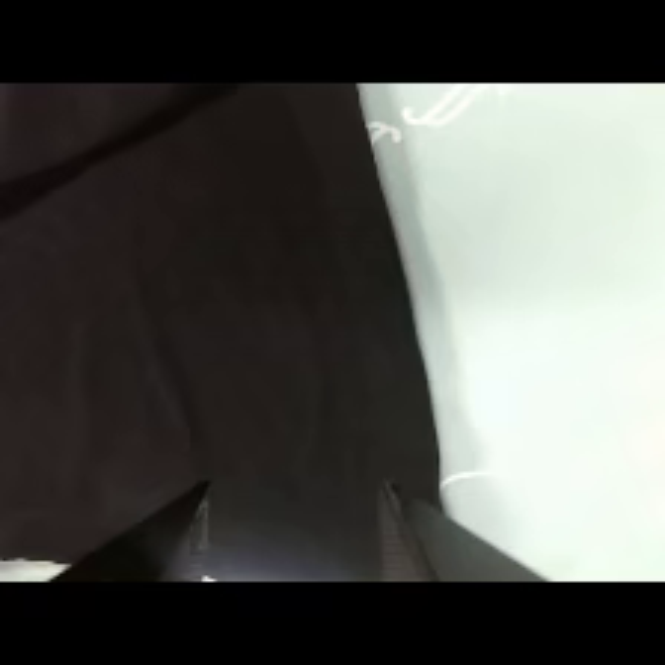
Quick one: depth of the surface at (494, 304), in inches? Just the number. 8.5
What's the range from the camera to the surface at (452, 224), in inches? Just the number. 8.5
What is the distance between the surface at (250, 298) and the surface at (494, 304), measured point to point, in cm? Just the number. 9.1
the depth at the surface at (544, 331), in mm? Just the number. 209
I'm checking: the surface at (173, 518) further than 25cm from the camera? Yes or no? No
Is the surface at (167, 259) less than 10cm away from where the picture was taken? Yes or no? No
